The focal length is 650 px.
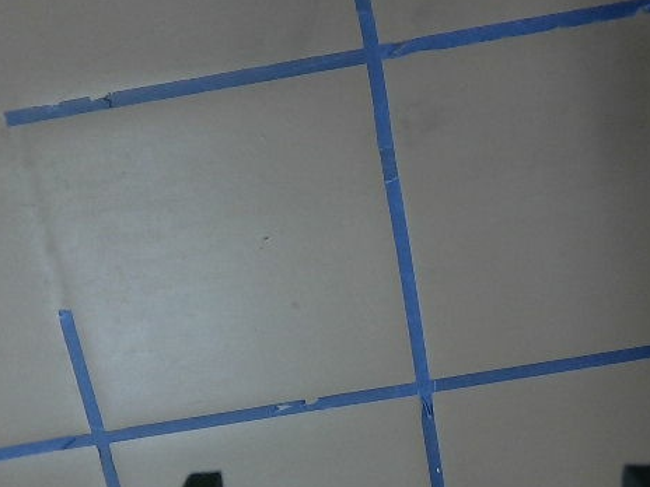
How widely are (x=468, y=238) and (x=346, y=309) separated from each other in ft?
0.33

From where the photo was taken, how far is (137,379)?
0.49 metres

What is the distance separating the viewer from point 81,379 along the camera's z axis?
490 mm

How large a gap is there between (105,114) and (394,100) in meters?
0.19

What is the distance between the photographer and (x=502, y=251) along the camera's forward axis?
17.76 inches

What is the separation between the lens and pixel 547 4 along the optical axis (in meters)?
0.41

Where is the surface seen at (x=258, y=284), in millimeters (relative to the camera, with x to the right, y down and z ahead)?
(-47, 29, 467)

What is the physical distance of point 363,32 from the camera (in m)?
0.43

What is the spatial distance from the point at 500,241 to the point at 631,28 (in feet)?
0.53

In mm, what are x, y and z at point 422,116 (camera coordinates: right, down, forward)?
(65, -85, 435)

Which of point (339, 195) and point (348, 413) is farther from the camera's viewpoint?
point (348, 413)

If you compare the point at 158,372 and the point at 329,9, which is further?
the point at 158,372

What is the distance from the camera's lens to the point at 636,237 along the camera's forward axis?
44.3 centimetres

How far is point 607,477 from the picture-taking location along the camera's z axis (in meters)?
0.48

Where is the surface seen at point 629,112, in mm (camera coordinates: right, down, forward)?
(204, -88, 425)

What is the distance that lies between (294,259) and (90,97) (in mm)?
174

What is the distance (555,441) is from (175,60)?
38.5 centimetres

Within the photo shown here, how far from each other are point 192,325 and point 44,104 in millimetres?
180

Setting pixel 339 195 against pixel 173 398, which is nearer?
pixel 339 195

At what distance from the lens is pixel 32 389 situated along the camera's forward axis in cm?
49.4

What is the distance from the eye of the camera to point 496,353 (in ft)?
1.53
